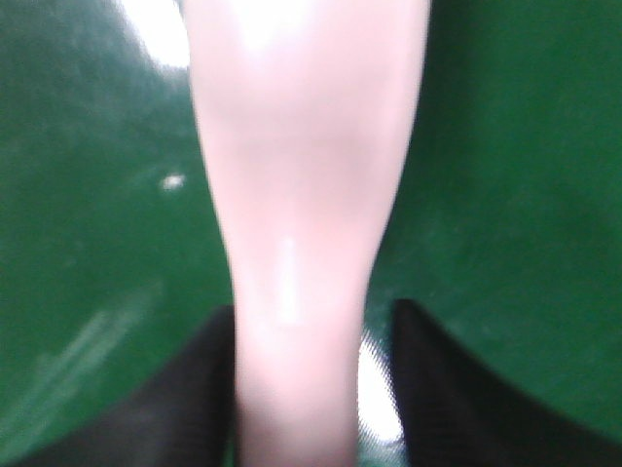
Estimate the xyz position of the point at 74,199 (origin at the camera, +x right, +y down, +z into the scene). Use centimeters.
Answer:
(-7.0, -1.0, 14.3)

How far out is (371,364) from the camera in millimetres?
164

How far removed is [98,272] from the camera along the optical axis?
0.499 ft

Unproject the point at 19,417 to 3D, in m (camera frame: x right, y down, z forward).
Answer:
(-0.102, 0.065, 0.173)

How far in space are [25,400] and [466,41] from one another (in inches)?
7.18

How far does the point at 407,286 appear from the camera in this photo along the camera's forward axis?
0.504ft

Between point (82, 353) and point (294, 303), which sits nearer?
point (294, 303)

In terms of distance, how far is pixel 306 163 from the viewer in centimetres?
9.2

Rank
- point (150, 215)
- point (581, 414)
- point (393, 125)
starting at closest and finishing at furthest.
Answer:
1. point (393, 125)
2. point (150, 215)
3. point (581, 414)

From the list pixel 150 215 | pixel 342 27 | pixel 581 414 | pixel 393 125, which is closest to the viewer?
pixel 342 27

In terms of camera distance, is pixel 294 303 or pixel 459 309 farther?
pixel 459 309

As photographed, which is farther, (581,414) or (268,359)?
(581,414)

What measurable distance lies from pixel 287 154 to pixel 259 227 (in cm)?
1.6

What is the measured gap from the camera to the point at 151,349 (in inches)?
6.39

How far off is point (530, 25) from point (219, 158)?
0.09m

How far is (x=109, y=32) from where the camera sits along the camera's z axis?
4.96 inches

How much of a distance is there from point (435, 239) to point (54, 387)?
0.451ft

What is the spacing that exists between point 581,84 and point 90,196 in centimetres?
14.3

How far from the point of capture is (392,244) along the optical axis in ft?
0.49

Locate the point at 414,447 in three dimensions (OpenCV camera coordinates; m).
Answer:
(0.024, 0.050, 0.116)

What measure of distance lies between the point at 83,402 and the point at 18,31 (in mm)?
120

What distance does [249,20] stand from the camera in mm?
84

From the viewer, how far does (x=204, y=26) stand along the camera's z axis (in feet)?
0.30
